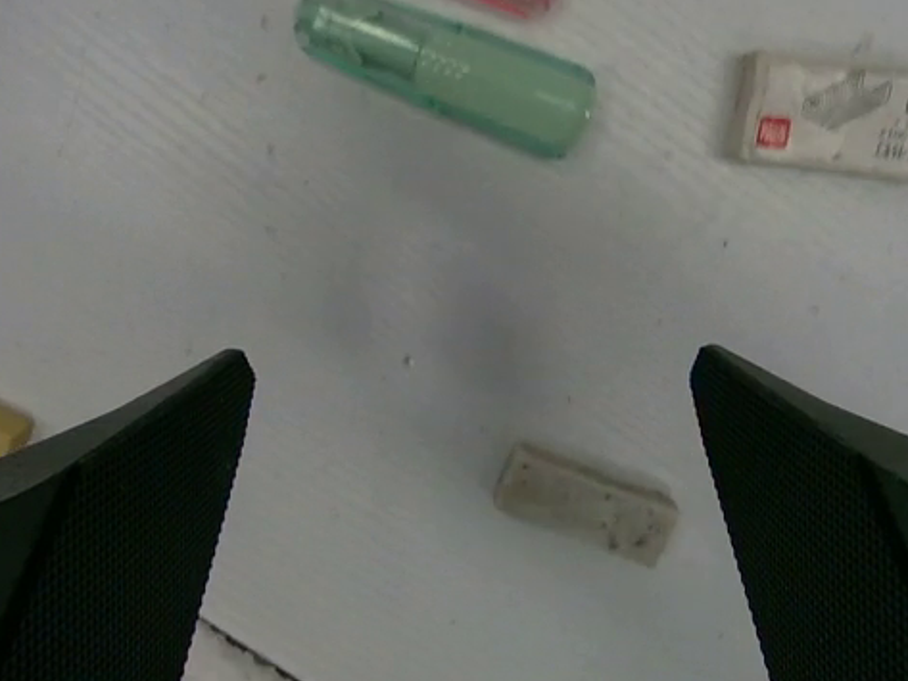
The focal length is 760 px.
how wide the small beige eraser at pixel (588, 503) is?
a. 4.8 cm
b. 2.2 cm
b.
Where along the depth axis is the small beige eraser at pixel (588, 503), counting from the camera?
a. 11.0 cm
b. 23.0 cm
b.
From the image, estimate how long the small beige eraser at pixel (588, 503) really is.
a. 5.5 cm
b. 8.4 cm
a.
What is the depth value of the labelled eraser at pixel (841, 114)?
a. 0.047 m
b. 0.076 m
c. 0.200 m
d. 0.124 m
c.
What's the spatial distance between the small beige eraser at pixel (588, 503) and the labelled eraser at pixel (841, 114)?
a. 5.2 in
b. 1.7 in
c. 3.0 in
a.
